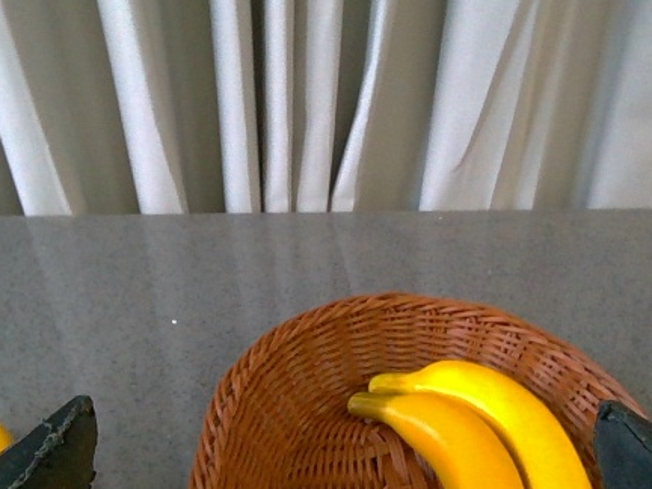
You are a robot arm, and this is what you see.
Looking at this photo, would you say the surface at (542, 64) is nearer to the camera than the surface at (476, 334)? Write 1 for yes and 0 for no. 0
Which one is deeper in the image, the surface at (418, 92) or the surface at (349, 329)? Between the surface at (418, 92) and the surface at (349, 329), the one that lies farther from the camera is the surface at (418, 92).
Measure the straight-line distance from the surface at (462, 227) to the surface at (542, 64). The 3D distance between the surface at (462, 227) and the surface at (542, 64) comes to 0.178 m.
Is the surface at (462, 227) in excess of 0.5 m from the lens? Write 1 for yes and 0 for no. 1
